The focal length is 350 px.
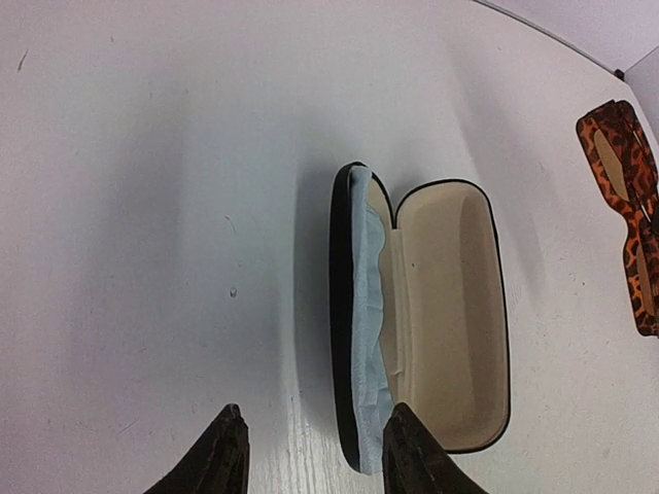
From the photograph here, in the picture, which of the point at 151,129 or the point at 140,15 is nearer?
the point at 151,129

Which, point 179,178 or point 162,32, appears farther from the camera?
point 162,32

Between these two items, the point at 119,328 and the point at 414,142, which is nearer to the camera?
the point at 119,328

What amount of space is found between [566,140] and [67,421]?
1.648 ft

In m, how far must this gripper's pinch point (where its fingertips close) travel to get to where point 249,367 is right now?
0.091

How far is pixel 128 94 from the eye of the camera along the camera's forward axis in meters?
0.203

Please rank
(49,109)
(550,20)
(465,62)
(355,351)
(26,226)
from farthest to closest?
(550,20), (465,62), (49,109), (26,226), (355,351)

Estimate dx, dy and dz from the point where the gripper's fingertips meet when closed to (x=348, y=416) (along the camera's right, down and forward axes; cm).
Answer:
(1.2, 1.9, 3.9)

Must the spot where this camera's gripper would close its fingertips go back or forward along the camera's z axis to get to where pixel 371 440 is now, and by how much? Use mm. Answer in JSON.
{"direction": "forward", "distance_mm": 30}

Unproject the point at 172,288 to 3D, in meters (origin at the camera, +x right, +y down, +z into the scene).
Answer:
(-0.080, 0.025, 0.177)

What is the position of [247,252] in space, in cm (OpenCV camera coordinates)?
(-4.1, 0.6, 19.4)

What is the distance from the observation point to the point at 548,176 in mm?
289

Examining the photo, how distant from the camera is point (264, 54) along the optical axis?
9.51 inches

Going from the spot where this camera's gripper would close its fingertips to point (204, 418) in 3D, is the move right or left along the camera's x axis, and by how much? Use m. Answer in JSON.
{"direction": "left", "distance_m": 0.060}

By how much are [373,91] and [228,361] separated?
0.218 meters

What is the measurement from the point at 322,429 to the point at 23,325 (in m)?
0.181

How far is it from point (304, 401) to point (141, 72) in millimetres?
243

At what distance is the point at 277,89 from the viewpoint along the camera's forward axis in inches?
9.21

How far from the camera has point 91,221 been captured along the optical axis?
174mm

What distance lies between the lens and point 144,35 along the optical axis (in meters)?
0.221

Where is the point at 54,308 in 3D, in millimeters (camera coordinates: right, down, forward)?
(-148, 37, 154)

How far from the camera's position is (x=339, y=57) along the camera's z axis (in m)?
0.260

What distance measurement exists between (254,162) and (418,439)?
0.181m

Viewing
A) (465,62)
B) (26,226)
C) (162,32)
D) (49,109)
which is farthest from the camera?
(465,62)

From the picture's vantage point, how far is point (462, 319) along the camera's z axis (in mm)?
190

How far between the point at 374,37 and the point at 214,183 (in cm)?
20.3

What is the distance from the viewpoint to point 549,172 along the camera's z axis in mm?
291
